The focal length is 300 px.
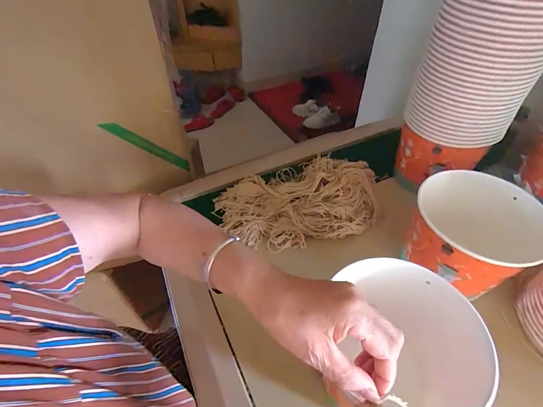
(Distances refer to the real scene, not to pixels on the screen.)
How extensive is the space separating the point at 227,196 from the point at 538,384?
53.0cm

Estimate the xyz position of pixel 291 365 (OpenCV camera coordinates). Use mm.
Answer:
(26, 214, 394)

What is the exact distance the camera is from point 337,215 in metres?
0.53

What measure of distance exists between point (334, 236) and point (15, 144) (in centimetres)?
60.4

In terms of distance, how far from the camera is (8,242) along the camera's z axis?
0.752 feet

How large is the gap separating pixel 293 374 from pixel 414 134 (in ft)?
1.44

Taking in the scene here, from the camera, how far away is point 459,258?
370 mm

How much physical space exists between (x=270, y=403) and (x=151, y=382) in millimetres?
146

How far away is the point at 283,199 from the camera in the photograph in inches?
21.41

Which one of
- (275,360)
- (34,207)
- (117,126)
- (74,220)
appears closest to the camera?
(34,207)

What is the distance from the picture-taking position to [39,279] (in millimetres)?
249

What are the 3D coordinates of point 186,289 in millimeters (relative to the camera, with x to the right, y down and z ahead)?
(-123, 125, 436)

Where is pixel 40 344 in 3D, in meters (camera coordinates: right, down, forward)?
(-0.184, 0.113, 0.239)

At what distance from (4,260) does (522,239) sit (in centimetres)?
56.0

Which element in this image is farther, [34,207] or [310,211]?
[310,211]

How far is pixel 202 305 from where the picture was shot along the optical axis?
1.421ft

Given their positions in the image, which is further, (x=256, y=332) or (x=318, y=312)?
(x=256, y=332)

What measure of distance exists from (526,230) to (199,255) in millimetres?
427

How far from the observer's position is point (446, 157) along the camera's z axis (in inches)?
20.50

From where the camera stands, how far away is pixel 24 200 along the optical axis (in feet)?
0.84

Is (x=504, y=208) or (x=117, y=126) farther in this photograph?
(x=117, y=126)

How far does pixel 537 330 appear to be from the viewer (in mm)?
400

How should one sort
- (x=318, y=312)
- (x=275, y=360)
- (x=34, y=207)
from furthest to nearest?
(x=275, y=360), (x=34, y=207), (x=318, y=312)
